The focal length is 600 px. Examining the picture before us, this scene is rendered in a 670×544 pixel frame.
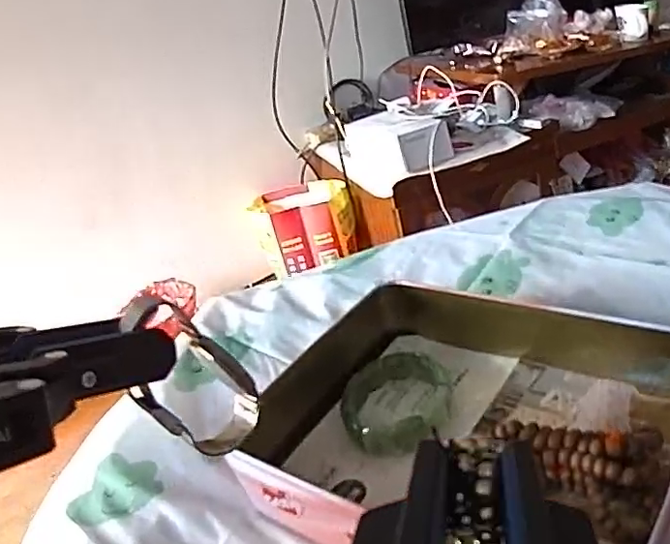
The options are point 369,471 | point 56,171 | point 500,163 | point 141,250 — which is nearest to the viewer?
point 369,471

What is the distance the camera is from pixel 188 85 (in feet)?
4.654

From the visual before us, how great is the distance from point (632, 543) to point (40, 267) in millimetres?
1539

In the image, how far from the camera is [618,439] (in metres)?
0.218

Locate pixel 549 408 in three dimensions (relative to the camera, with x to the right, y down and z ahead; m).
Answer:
(0.109, 0.071, 0.286)

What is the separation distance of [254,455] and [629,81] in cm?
165.6

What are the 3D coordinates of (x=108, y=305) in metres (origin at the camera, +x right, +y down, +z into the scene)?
(-0.625, 0.082, 1.543)

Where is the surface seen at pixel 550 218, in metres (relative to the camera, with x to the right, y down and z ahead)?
(0.168, -0.044, 0.443)

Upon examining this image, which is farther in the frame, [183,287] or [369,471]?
[183,287]

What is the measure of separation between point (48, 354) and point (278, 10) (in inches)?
56.36

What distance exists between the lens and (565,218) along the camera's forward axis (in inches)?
17.21

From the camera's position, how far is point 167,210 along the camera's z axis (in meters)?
1.519

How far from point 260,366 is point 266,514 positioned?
0.117m

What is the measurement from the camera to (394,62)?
61.17 inches

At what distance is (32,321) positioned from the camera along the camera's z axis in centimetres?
146.0

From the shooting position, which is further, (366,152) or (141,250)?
(141,250)

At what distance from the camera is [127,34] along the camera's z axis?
132.0cm

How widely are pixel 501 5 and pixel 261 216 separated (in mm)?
853

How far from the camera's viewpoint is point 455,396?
0.316m

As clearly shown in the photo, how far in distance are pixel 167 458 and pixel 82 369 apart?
170 mm

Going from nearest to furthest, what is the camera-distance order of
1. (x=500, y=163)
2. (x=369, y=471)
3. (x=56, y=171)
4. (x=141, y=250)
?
(x=369, y=471) < (x=500, y=163) < (x=56, y=171) < (x=141, y=250)

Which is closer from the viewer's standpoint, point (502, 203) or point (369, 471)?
point (369, 471)

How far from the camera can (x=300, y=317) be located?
0.414 m
